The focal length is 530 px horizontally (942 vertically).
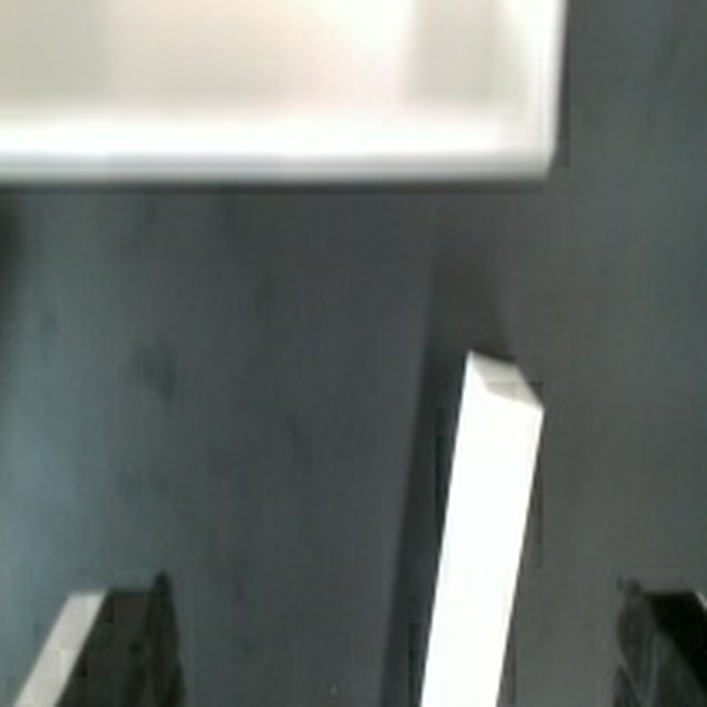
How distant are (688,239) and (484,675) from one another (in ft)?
0.430

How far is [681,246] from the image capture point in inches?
8.57

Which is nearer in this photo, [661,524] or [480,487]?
[480,487]

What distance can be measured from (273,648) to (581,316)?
0.157 m

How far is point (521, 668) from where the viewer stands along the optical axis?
246 mm

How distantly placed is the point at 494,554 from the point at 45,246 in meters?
0.186

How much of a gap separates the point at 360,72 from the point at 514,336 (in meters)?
0.088

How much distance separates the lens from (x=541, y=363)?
223 mm

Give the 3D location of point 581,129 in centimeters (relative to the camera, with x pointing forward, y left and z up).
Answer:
(20.9, -9.0, 5.0)

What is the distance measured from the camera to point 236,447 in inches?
8.83

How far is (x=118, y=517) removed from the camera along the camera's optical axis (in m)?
0.227

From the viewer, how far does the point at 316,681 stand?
0.798 feet

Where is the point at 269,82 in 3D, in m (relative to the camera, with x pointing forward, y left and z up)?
(0.201, 0.032, 0.058)

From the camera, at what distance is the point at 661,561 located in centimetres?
24.0

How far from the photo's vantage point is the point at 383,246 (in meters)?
0.213

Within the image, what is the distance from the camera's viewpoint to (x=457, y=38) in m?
0.201

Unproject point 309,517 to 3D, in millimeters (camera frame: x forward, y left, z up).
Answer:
(231, 19, -40)

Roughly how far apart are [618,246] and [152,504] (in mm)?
204

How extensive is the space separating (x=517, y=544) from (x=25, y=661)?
0.213 metres

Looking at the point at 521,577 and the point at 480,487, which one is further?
the point at 521,577
